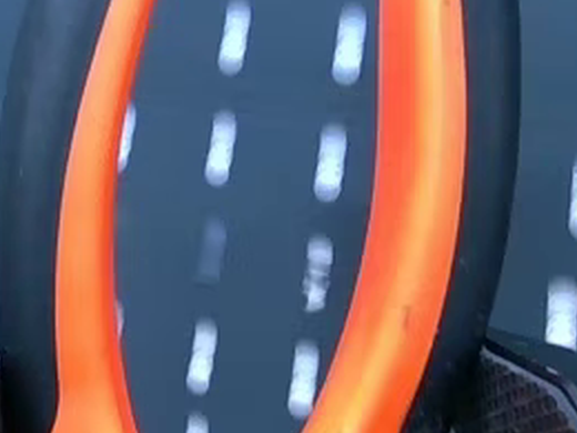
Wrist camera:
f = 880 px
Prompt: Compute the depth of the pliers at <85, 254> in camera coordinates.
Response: 3 in.

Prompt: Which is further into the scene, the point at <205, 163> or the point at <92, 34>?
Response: The point at <205, 163>.

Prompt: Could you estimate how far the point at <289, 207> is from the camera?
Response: 6 in.

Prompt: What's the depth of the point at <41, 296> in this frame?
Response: 3 in.

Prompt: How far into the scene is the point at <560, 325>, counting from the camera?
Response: 6 in.

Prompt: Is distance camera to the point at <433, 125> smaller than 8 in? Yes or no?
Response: Yes.

